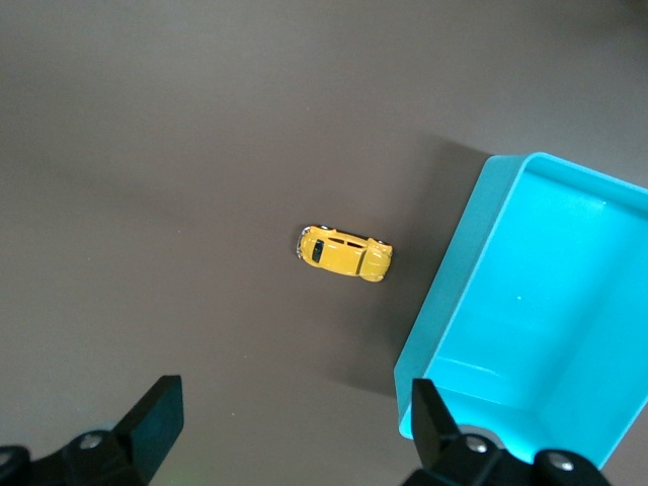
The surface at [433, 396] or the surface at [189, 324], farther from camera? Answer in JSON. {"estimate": "surface at [189, 324]"}
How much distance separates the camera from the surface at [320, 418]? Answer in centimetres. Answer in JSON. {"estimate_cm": 53.6}
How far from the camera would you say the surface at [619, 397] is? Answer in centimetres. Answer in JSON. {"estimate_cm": 42.5}
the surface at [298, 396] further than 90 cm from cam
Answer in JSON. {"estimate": false}
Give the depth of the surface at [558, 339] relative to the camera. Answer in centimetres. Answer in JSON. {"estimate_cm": 49.7}
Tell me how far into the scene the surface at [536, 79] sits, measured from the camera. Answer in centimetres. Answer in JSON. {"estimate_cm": 40.8}
